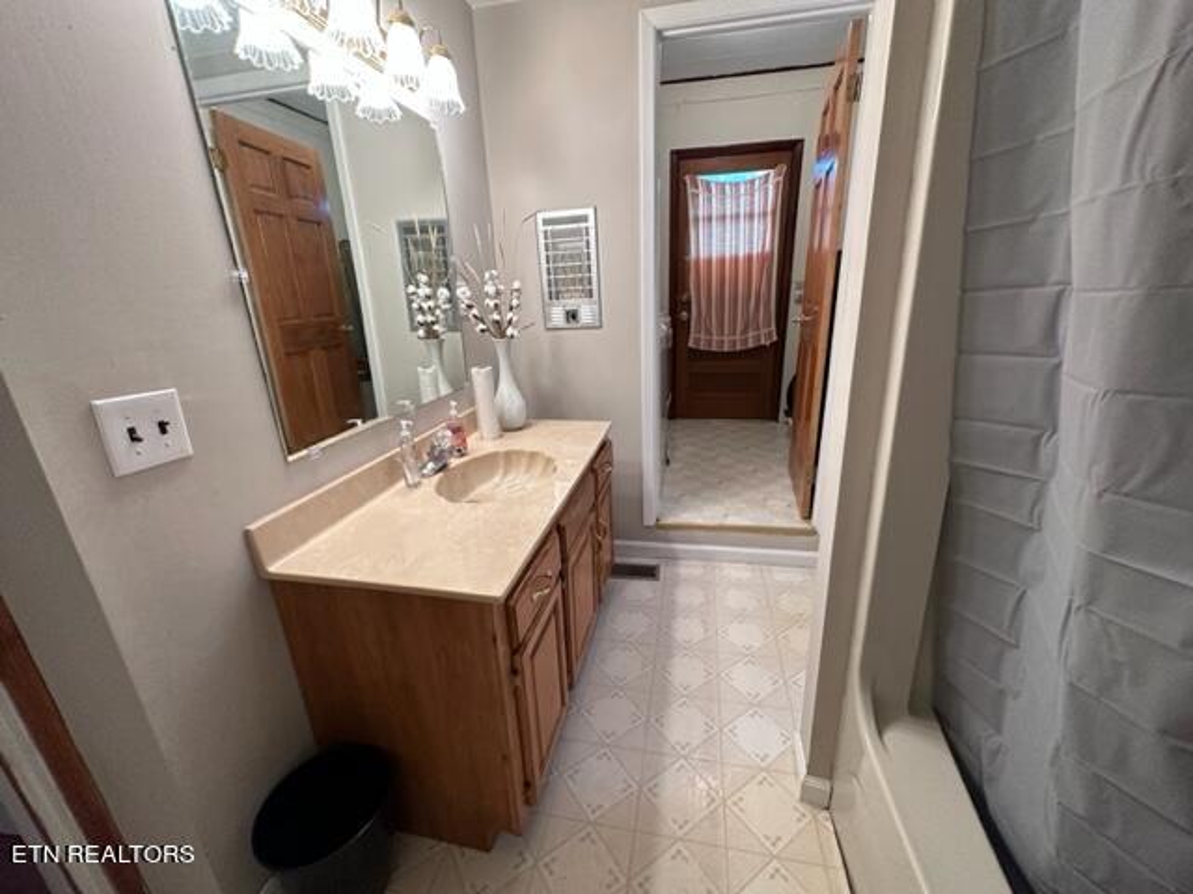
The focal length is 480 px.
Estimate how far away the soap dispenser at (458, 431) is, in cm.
183.5
